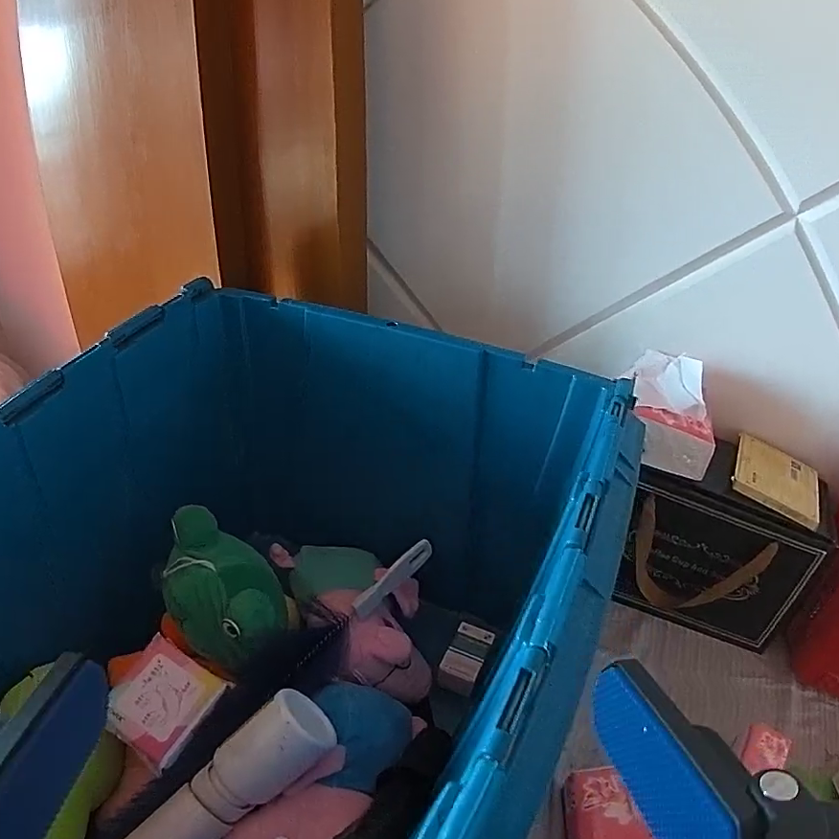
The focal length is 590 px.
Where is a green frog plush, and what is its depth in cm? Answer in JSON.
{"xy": [222, 591], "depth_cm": 43.8}
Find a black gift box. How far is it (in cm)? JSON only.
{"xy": [720, 562], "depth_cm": 50.5}
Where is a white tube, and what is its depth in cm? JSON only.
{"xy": [222, 787], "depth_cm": 35.5}
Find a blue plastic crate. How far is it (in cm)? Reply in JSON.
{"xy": [538, 687], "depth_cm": 21.8}
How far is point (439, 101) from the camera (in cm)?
50.2
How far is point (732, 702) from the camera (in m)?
0.500
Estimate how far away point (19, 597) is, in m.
0.414
